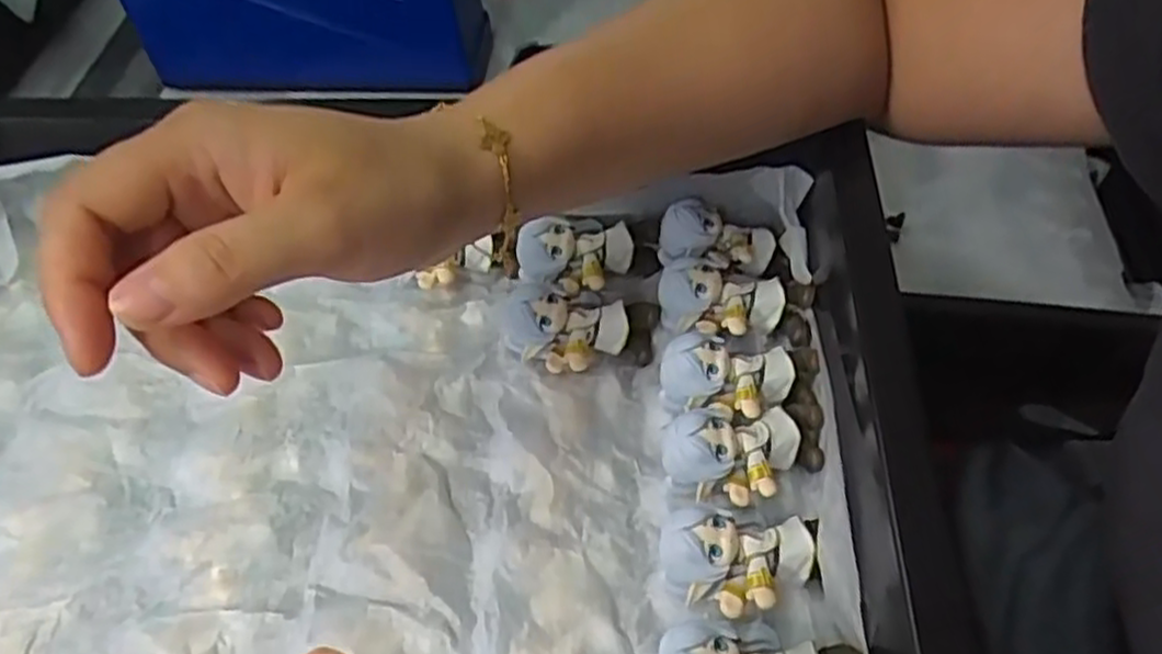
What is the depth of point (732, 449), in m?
0.289
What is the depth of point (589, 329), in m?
0.333
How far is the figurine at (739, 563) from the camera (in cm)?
27.8
